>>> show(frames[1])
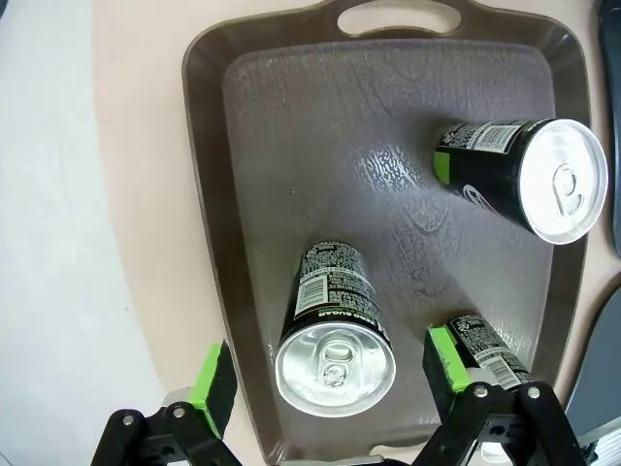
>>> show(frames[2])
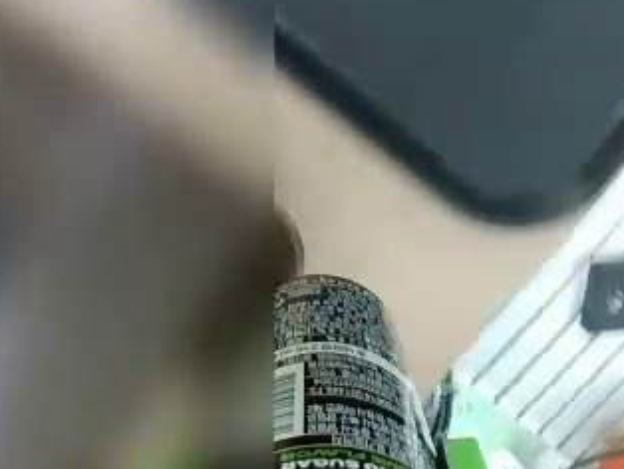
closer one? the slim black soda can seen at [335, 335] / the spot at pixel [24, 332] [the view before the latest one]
Between the slim black soda can seen at [335, 335] and the spot at pixel [24, 332], the one that comes first in depth is the slim black soda can seen at [335, 335].
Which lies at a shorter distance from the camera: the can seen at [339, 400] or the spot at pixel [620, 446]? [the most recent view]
The can seen at [339, 400] and the spot at pixel [620, 446] differ in depth, and the closer of them is the can seen at [339, 400].
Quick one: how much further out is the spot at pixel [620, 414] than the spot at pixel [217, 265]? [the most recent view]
Relative to the spot at pixel [217, 265], the spot at pixel [620, 414] is further back by 258mm.
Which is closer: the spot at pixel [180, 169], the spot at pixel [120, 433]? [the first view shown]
Checking the spot at pixel [180, 169] against the spot at pixel [120, 433], the one with less depth is the spot at pixel [120, 433].
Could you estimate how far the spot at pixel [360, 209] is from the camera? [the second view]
The spot at pixel [360, 209] lies at roughly 346mm from the camera.
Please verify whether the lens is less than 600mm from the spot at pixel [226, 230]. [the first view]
Yes.
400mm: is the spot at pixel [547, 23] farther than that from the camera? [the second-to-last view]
No.
